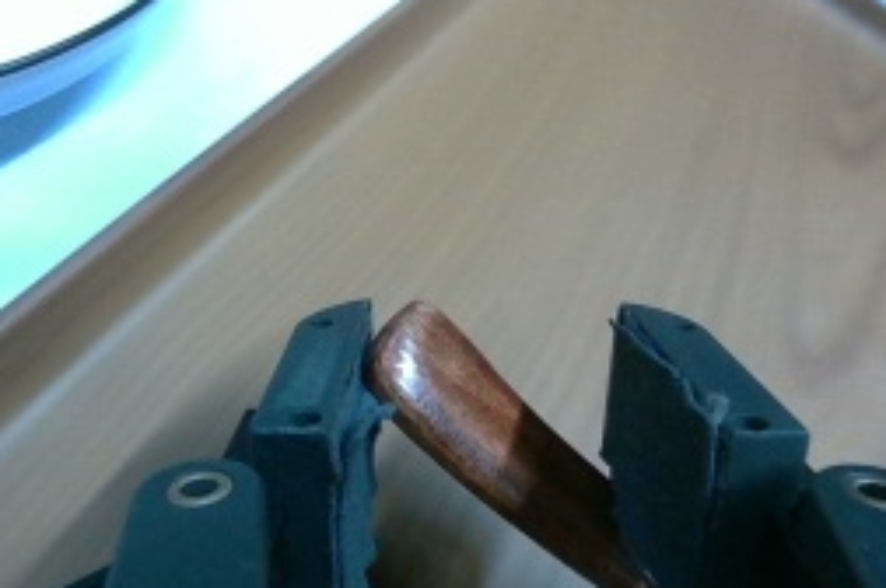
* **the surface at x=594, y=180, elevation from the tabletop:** 0 millimeters
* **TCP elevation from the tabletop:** 18 millimeters
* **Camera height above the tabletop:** 106 millimeters
